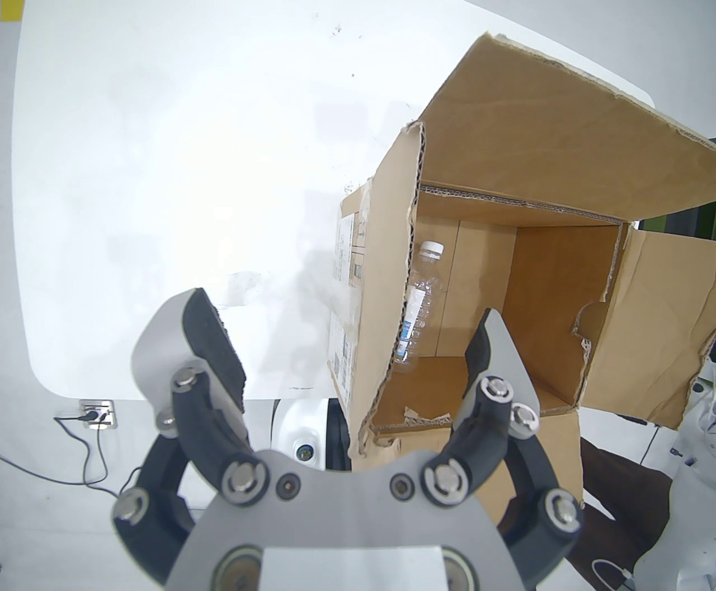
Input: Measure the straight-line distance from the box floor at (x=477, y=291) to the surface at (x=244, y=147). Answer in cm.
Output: I get 39.9 centimetres.
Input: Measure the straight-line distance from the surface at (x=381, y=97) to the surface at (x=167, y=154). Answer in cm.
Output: I get 27.6 centimetres.
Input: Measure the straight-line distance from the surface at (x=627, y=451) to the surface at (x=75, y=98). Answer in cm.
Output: I get 292.9 centimetres.
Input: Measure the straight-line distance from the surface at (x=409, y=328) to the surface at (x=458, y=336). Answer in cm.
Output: I get 14.5 centimetres.
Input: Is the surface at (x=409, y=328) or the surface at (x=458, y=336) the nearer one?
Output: Should be the surface at (x=409, y=328).
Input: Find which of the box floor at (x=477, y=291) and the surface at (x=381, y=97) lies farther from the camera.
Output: Farther: the box floor at (x=477, y=291)
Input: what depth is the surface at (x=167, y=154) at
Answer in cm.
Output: The depth is 30.4 centimetres.
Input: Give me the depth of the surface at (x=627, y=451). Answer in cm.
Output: Around 166.3 centimetres.
